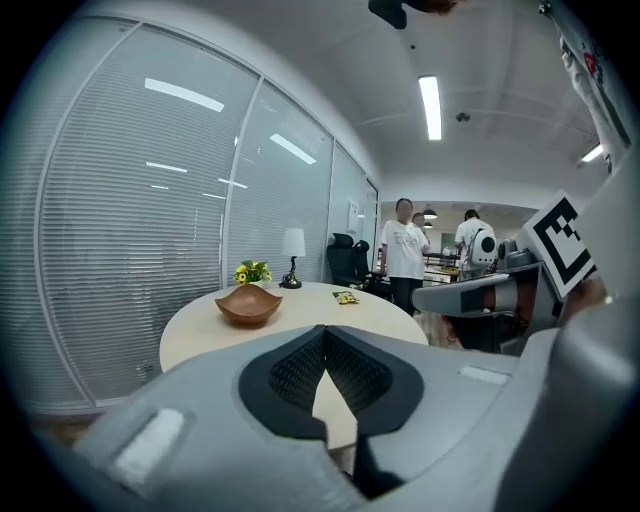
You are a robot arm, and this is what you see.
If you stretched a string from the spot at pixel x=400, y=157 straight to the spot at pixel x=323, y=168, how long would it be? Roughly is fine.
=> 263 cm.
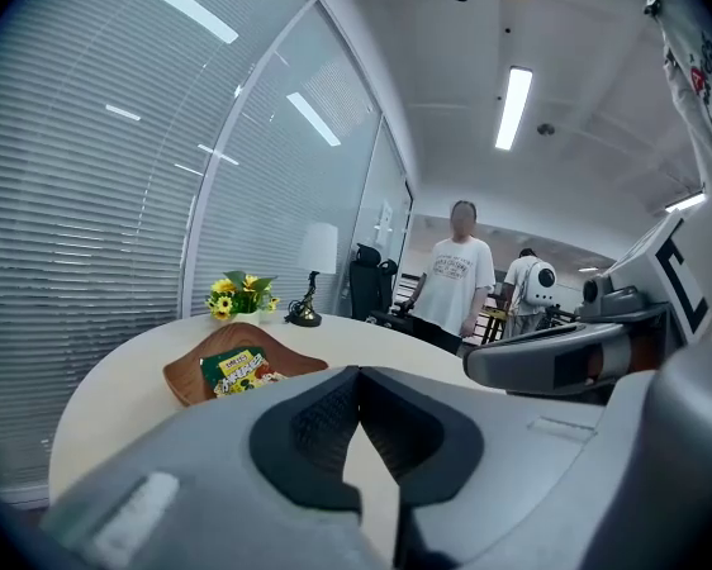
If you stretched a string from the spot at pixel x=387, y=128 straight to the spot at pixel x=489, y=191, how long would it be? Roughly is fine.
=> 235 cm.
